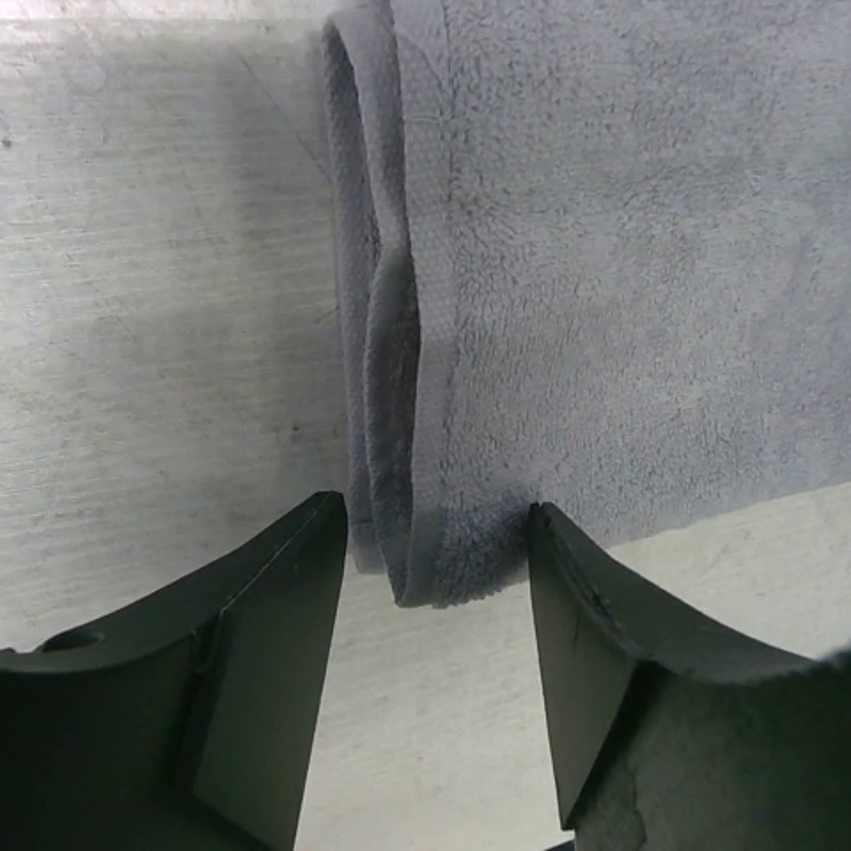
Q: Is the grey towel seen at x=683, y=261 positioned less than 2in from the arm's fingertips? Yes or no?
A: no
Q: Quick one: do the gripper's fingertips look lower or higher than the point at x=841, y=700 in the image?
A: higher
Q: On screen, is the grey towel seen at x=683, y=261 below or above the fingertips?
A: above
